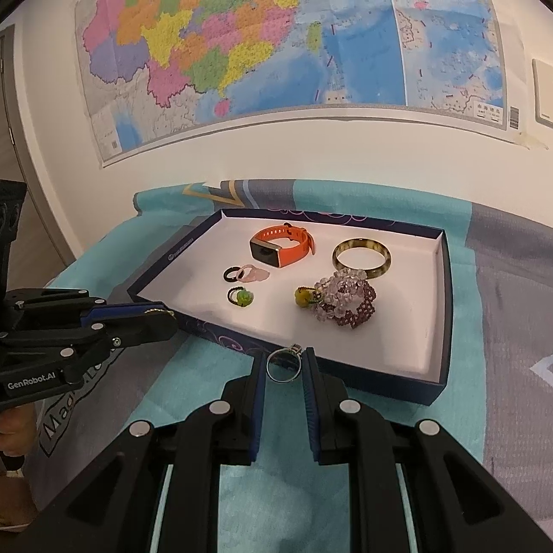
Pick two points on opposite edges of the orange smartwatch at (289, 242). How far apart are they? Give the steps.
Actual size ≈ 6.8 cm
Edge pixels: (252, 254), (311, 236)
Apparent size = √((311 - 252)² + (254 - 236)²) = 62 px
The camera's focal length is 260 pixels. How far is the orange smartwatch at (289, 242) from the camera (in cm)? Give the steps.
Distance from the camera = focal length × actual size / apparent size = 260 × 6.8 / 62 = 28.5 cm
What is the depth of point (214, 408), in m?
0.077
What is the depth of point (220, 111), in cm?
33.9
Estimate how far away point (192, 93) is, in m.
0.330
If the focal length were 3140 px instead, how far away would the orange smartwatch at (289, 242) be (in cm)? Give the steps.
Distance from the camera = focal length × actual size / apparent size = 3140 × 6.8 / 62 = 344.4 cm
